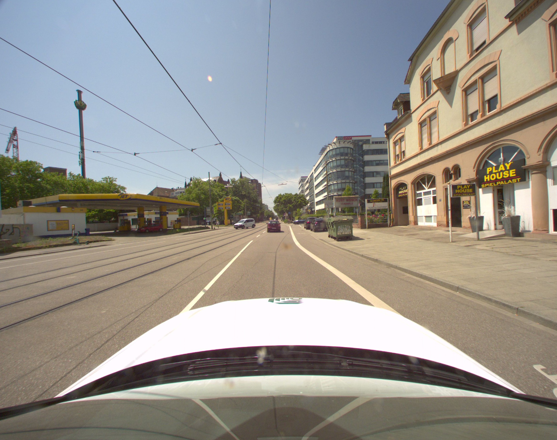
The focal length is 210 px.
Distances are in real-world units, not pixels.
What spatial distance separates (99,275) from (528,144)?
16781 millimetres

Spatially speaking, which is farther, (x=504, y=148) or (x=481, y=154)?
(x=481, y=154)

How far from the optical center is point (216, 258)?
27.7ft

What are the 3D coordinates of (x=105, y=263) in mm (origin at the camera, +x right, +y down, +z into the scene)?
(-7418, 1848, 8720)

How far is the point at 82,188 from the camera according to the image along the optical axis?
58744 mm

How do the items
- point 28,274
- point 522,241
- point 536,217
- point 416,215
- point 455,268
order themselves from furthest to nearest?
point 416,215, point 536,217, point 522,241, point 28,274, point 455,268

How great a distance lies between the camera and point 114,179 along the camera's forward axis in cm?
6687

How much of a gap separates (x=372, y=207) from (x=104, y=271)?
2018 centimetres

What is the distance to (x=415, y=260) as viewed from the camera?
6596mm

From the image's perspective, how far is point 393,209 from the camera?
66.5 feet

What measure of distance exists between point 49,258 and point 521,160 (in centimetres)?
2327

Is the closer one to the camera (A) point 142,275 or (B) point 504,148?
(A) point 142,275

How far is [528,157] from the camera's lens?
8.56 m

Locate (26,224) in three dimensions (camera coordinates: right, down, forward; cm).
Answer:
(-2756, 57, 2249)

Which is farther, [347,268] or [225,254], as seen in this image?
[225,254]

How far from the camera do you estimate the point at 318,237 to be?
56.1ft

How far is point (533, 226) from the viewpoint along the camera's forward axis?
8540 millimetres

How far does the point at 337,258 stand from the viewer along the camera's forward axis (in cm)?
790

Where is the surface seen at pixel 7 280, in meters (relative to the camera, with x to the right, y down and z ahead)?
(-8.73, 1.93, 6.61)

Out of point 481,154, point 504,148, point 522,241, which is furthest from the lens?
point 481,154

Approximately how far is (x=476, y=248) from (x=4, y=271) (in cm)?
1763

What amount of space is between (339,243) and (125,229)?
4429 centimetres

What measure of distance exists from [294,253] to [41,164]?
7914 cm
